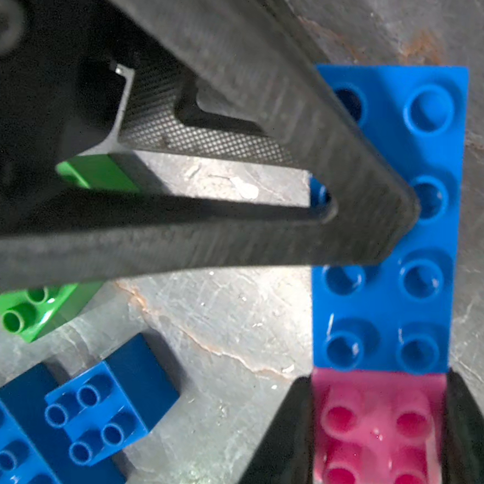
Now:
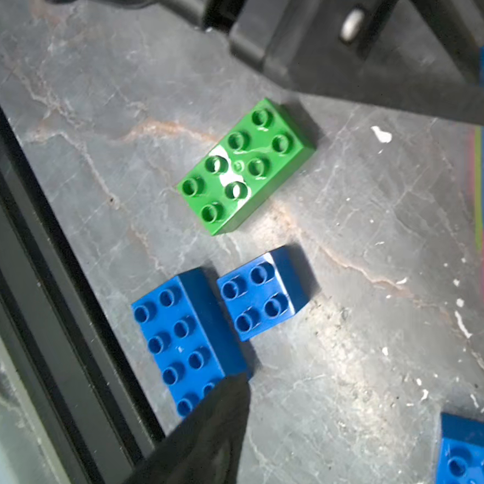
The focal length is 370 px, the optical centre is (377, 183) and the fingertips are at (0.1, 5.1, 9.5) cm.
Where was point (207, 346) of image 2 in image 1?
[48, 473]
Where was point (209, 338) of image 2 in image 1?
[49, 463]
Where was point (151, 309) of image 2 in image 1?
out of view
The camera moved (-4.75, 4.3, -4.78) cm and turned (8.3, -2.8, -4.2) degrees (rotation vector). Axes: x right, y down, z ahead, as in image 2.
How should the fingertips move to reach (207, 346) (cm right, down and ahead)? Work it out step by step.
In image 1: (48, 473)
Lens distortion: small
Without the rotation = (48, 473) rotated by (-8.3, 2.8, 4.2) degrees = (16, 526)
Shift in x = 16 - 207 = -191 px
Pixels from centre = 16 - 377 = -361 px
Depth = (focal length × move right - pixels from centre × move ahead) / shift = (370 × (-4.75) - (-361) × (-4.78)) / (-191) = (-1757.5 - 1725.58) / (-191) = -3483.08 / (-191) = 18.2 cm
Right of the camera ≈ -8.4 cm
Down from the camera ≈ 7.5 cm
Offset = (right, down, depth) - fingertips = (-8.4, 7.5, 18.2) - (0.1, 5.1, 9.5) = (-8.5, 2.4, 8.7) cm
Would the fingertips close on that exact spot? no
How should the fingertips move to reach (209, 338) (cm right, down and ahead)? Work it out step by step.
In image 1: (49, 463)
Lens distortion: small
Without the rotation = (49, 463) rotated by (-8.3, 2.8, 4.2) degrees = (19, 514)
Shift in x = 19 - 209 = -190 px
Pixels from centre = 19 - 377 = -358 px
Depth = (focal length × move right - pixels from centre × move ahead) / shift = (370 × (-4.75) - (-358) × (-4.78)) / (-190) = (-1757.5 - 1711.24) / (-190) = -3468.74 / (-190) = 18.3 cm
Right of the camera ≈ -8.3 cm
Down from the camera ≈ 7.2 cm
Offset = (right, down, depth) - fingertips = (-8.3, 7.2, 18.3) - (0.1, 5.1, 9.5) = (-8.4, 2.1, 8.8) cm
Would the fingertips close on that exact spot? no
